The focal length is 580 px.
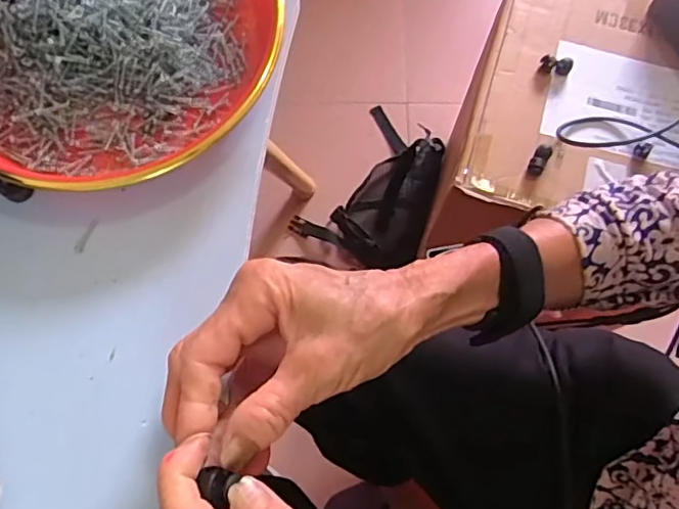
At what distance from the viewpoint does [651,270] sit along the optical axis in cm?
33.8

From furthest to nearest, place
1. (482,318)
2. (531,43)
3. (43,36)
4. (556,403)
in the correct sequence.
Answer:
(531,43)
(556,403)
(43,36)
(482,318)

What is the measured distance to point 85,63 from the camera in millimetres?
345

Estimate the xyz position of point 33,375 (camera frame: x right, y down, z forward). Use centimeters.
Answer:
(-16.7, 6.6, 31.8)

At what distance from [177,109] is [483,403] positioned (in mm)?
314

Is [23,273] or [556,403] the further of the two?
[556,403]

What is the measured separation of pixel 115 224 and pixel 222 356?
130 mm

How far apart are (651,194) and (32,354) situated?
0.366m

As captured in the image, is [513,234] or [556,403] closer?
[513,234]

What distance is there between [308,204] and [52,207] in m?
0.788

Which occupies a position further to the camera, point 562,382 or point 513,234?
point 562,382

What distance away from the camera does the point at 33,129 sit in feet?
1.135

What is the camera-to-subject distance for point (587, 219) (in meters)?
0.330

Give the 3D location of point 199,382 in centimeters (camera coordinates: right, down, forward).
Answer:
(-6.0, 5.5, 25.0)

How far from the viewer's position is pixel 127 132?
346 mm

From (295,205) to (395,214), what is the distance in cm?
19.0

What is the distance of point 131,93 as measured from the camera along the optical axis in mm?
349

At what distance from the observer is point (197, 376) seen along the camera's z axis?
25.0 centimetres

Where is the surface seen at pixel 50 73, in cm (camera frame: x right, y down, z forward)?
(-17.0, -10.7, 34.4)

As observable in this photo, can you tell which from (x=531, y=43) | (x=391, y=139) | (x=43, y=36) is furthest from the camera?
(x=391, y=139)

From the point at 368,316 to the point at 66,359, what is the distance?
17.9cm

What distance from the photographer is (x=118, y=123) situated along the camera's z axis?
348 millimetres

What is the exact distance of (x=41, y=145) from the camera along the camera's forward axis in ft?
1.129
